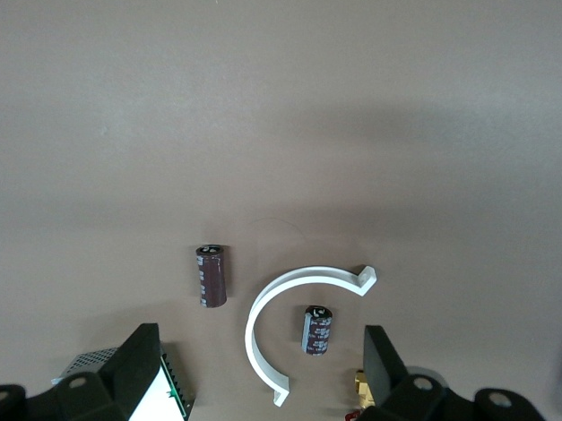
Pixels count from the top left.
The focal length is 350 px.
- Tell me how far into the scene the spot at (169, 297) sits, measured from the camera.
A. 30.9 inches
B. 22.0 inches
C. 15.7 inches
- C
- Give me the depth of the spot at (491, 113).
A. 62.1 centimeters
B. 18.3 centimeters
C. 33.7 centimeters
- C
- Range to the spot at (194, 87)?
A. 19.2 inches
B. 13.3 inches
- B
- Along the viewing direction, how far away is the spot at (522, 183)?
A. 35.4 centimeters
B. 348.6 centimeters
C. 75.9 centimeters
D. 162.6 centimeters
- A
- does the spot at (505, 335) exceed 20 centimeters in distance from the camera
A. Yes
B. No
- A
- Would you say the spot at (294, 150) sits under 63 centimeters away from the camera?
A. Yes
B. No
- A
